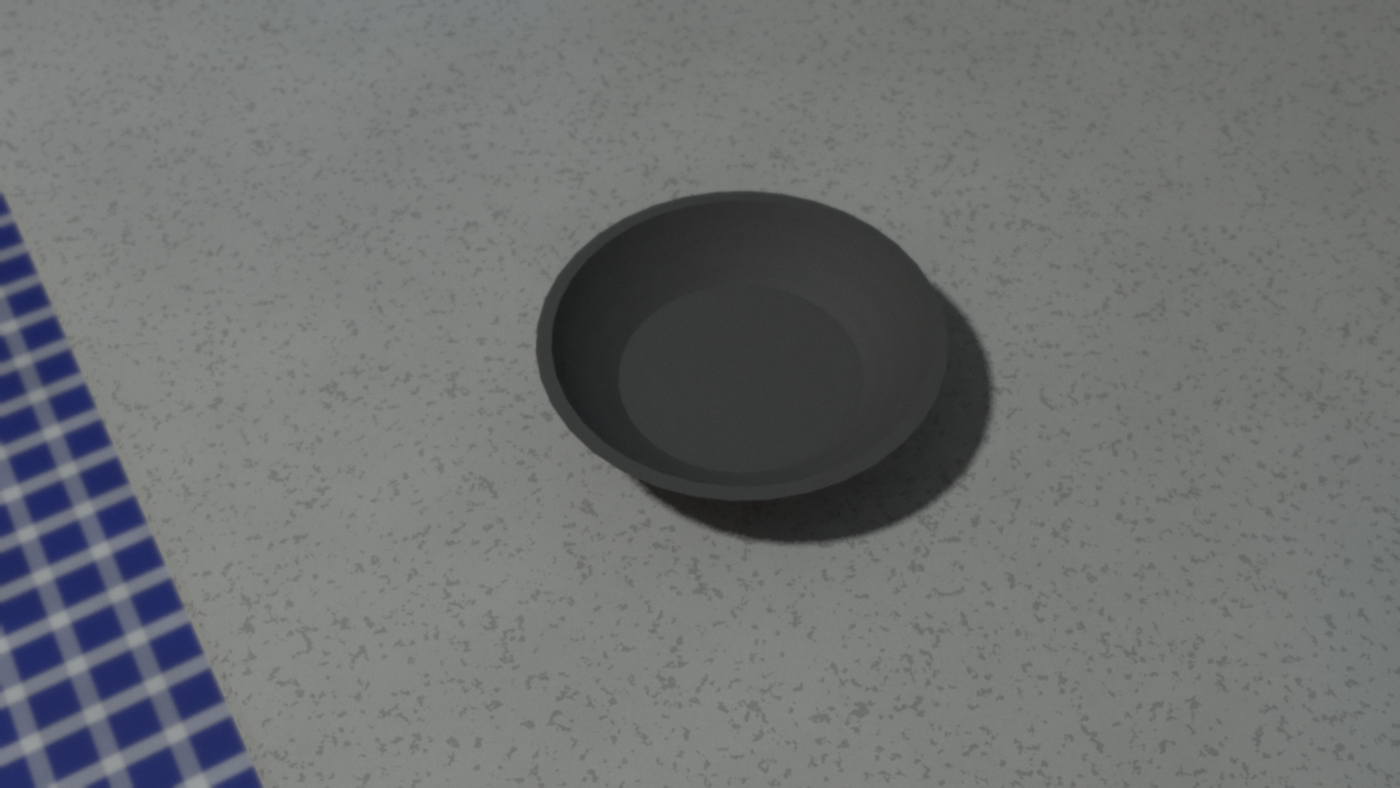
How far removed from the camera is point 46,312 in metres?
1.23

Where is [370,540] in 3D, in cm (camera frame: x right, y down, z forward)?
(-6.1, 2.7, 29.0)

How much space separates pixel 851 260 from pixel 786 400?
3.4 centimetres

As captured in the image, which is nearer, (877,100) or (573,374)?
(573,374)

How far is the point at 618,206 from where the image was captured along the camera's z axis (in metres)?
0.34

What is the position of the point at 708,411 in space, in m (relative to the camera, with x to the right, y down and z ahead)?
(0.002, 0.003, 0.303)

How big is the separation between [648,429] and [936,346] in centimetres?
5.7

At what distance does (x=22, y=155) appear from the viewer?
0.36m

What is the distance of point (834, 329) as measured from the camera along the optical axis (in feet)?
1.04

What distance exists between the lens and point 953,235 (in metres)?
0.34

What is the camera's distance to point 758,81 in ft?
1.22

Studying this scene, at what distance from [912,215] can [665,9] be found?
0.304ft

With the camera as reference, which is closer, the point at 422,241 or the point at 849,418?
the point at 849,418

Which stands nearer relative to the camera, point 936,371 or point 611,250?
point 936,371

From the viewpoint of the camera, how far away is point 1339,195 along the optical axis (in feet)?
1.13

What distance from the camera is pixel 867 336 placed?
0.31 meters

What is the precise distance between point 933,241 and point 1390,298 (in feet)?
0.31
